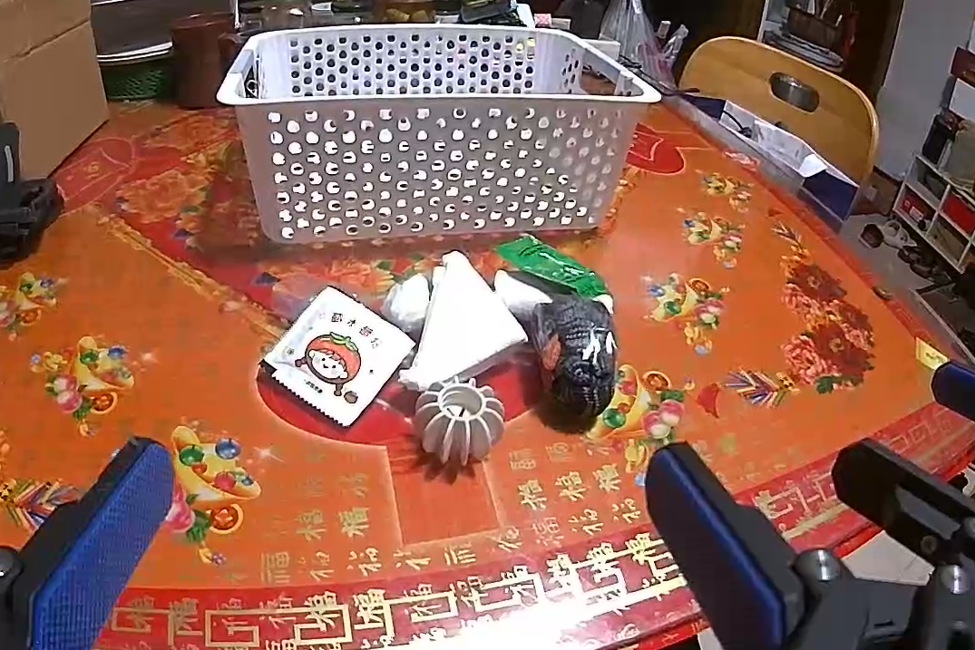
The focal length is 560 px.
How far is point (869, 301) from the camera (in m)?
0.380
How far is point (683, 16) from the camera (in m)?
1.071
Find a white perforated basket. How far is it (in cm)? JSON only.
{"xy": [381, 128], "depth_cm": 34.2}
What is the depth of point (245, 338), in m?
0.342
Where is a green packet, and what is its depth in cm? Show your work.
Pixel: (527, 251)
Edge pixels: (508, 242), (599, 295)
Span in pixels = √((599 - 508)² + (295 - 242)²) = 105 px
Physical span ≈ 7.0 cm
Distance from the camera = focal length · physical span / span in pixels = 560 · 7.0 / 105 = 37.3 cm
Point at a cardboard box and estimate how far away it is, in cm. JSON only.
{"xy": [18, 58], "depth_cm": 42.2}
